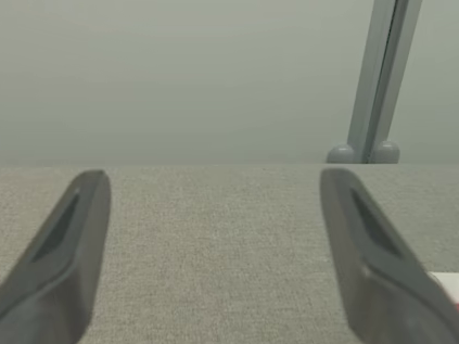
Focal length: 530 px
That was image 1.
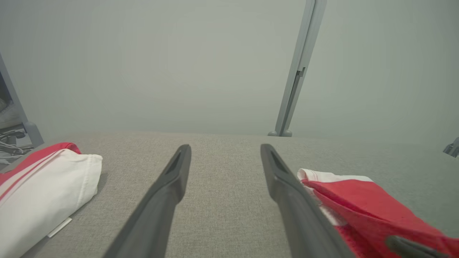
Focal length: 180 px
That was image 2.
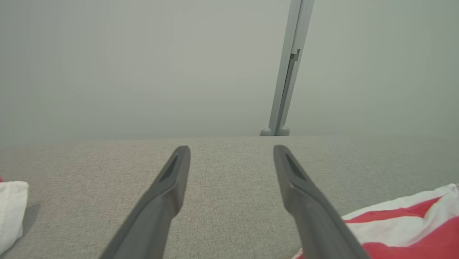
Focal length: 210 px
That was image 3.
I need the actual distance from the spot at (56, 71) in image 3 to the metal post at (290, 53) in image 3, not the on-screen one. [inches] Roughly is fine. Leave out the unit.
26

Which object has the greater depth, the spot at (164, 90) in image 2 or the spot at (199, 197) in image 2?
spot at (164, 90) in image 2

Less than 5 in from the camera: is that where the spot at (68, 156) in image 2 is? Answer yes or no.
no

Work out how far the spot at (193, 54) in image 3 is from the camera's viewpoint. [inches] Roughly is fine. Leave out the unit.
23

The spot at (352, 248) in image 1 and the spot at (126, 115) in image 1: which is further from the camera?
spot at (126, 115) in image 1

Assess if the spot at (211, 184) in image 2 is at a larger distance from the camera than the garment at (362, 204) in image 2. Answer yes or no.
yes

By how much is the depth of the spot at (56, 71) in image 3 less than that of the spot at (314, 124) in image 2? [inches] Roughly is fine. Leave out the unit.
9

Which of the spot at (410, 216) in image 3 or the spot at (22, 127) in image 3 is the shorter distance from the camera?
spot at (410, 216) in image 3

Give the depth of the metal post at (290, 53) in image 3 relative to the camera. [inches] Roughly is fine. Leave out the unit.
25

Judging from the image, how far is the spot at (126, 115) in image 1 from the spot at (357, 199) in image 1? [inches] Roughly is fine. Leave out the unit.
25

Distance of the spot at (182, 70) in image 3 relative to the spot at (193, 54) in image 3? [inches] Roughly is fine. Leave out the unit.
2

